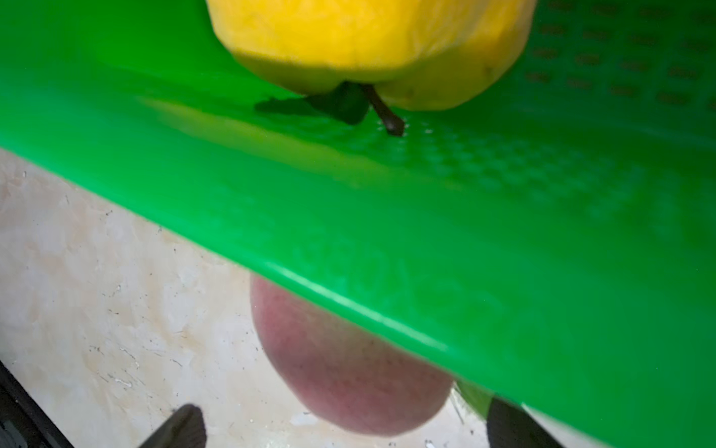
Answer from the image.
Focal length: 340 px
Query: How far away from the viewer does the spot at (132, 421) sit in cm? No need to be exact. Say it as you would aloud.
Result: Twenty-three centimetres.
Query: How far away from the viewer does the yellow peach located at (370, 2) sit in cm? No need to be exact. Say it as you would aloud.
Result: Six centimetres.
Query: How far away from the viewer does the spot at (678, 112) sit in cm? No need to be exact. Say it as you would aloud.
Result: Ten centimetres.
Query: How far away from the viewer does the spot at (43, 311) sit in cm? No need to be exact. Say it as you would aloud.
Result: Twenty-six centimetres.
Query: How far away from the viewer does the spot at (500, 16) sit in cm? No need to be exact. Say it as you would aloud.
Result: Seven centimetres.
